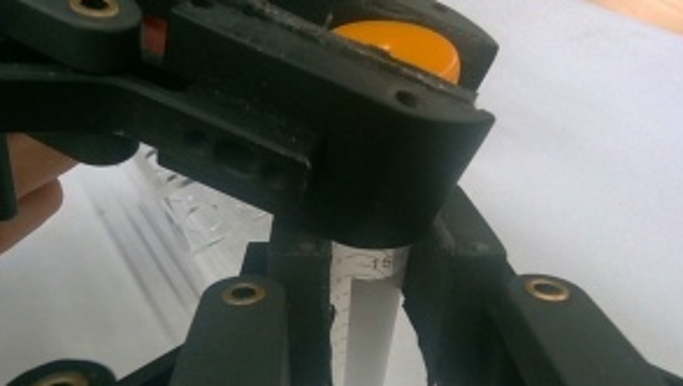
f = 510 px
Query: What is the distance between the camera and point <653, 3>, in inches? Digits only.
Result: 17.6
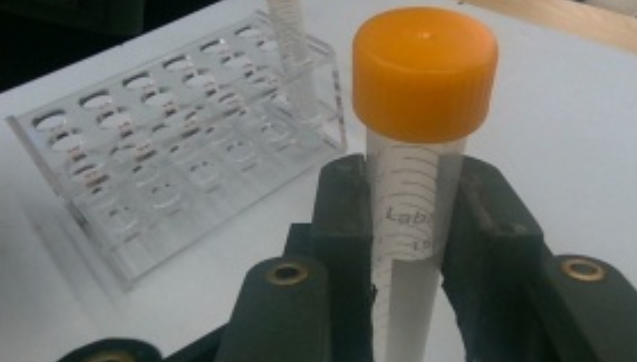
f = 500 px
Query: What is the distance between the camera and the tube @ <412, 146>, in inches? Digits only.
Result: 2.9
